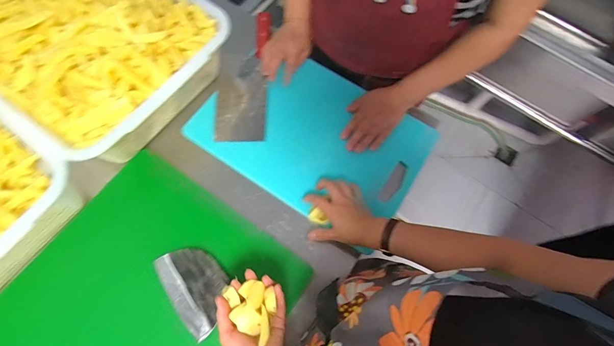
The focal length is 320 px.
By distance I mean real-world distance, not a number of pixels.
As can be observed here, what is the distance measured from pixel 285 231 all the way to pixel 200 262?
15.7 cm

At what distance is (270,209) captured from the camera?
60.0 cm

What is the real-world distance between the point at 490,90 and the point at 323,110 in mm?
658

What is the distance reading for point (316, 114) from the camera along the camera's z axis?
0.65 meters

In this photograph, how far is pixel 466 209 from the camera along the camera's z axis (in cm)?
150.6

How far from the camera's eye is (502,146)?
1.47 metres

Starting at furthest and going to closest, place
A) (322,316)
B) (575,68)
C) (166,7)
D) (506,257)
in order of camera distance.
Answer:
(575,68), (166,7), (322,316), (506,257)

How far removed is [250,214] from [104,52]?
0.37m

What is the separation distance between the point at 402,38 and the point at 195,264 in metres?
0.52

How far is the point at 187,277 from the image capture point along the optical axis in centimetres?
53.3

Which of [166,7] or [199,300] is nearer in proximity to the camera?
[199,300]

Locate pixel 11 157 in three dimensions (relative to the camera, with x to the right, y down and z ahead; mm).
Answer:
(-546, -29, 585)

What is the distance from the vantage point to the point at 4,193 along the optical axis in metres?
0.55

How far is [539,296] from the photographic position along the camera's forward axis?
0.22 m

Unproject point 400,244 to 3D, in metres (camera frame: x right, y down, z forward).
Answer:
(0.135, 0.104, 0.459)

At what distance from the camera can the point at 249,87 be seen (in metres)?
0.67

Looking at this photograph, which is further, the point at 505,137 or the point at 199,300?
the point at 505,137

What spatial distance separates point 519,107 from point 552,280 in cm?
81.4

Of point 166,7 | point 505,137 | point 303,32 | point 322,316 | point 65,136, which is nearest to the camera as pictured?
point 322,316

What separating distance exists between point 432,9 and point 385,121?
0.710 ft

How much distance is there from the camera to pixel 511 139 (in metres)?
1.45

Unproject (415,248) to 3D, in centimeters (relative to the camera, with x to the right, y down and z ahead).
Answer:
(15.3, 10.6, 44.6)

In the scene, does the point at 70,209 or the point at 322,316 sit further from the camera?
the point at 70,209
